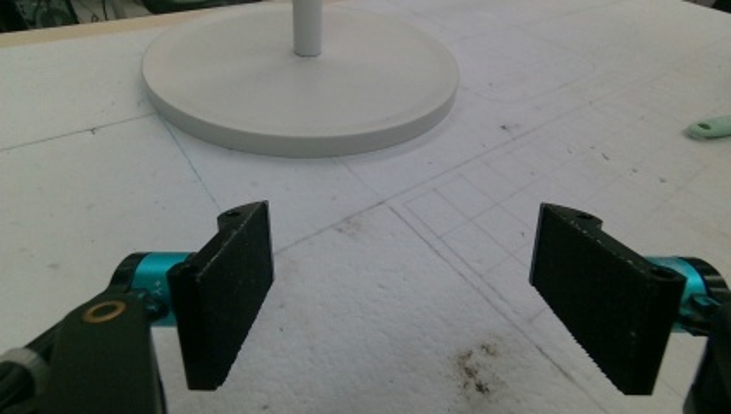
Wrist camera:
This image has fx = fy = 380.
Operator: Who's farther from the camera here, the surface at (540, 52) or the surface at (561, 256)? Reply in plain English.
Robot: Of the two, the surface at (540, 52) and the surface at (561, 256), the farther is the surface at (540, 52).
Operator: Not the pixel distance, the real one: how far is the surface at (524, 111) from the surface at (540, 52)? Reply in plain English.
Robot: The 3D distance between the surface at (524, 111) and the surface at (540, 52) comes to 133 millimetres.
Operator: Which is at a greater distance from the camera, the surface at (209, 59) or the surface at (681, 235)? Reply in plain English.
Robot: Of the surface at (209, 59) and the surface at (681, 235), the more distant from the viewpoint is the surface at (209, 59).
Operator: Camera distance of the surface at (524, 111)? Reply in plain English.
Robot: The distance between the lens and the surface at (524, 111) is 261 millimetres.
Operator: Work out how far the surface at (93, 168) is from the camera's viewpoint. Reply in plain English.
Robot: The surface at (93, 168) sits 179 millimetres from the camera.
Operator: How far does the surface at (35, 221) lie from the point of view of this shot? Reply in plain English.
Robot: Seen from the camera, the surface at (35, 221) lies at a depth of 152 millimetres.
